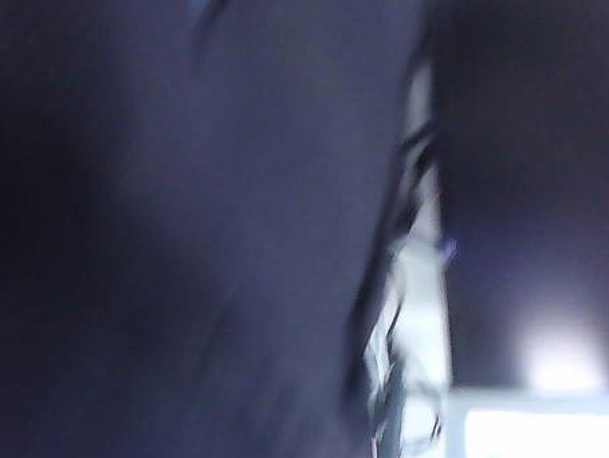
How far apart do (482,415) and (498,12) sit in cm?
69.6

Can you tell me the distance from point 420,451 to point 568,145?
1.924ft

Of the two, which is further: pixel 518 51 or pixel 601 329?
pixel 601 329

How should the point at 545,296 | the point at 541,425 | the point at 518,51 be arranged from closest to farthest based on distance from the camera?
the point at 518,51, the point at 545,296, the point at 541,425

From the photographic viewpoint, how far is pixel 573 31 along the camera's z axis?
0.44 metres

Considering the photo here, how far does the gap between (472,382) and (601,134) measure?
14.57 inches

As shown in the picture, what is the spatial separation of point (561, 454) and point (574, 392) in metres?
0.20

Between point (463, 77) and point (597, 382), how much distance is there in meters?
0.45

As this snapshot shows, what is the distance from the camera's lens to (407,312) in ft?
2.70

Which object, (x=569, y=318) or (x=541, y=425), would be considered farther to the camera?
(x=541, y=425)

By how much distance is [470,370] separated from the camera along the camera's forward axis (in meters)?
0.73

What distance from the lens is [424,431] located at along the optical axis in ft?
3.09

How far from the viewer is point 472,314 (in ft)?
2.18

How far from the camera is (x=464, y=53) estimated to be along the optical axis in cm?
46.4

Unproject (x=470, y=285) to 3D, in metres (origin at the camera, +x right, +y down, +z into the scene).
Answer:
(0.173, 0.059, 0.633)

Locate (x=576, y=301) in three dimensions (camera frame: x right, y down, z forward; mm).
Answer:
(282, 75, 631)

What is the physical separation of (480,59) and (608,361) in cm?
41.8

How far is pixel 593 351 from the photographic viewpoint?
0.68 metres

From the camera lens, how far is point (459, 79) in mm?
479

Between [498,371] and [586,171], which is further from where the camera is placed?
[498,371]

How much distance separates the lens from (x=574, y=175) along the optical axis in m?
0.52

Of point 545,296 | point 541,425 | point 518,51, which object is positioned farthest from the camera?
point 541,425

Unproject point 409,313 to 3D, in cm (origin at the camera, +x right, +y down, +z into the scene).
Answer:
(14.4, 11.5, 82.6)
